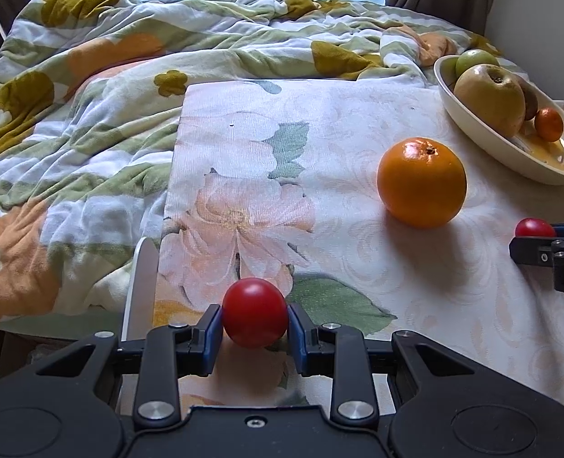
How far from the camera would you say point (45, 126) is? The z-distance from the camera to point (45, 126) is 57.0 cm.
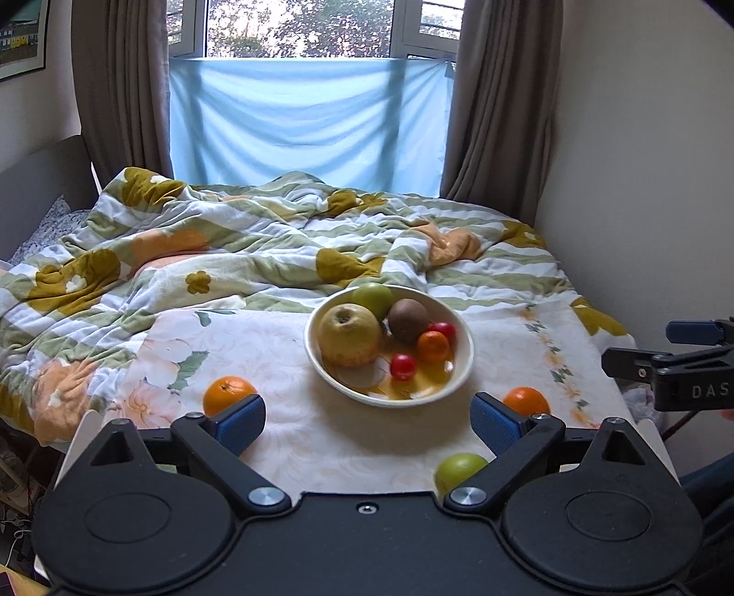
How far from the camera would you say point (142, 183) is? The z-distance from the camera to point (142, 183) is 90.1 cm.
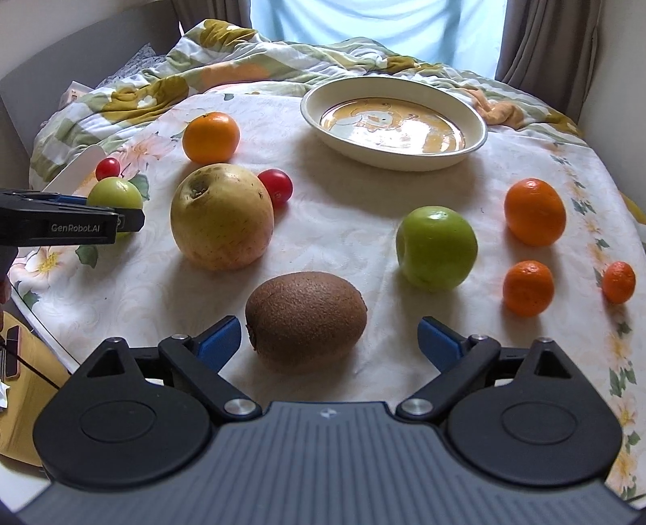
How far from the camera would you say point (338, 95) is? The z-distance from the camera to point (338, 95) is 33.8 cm.
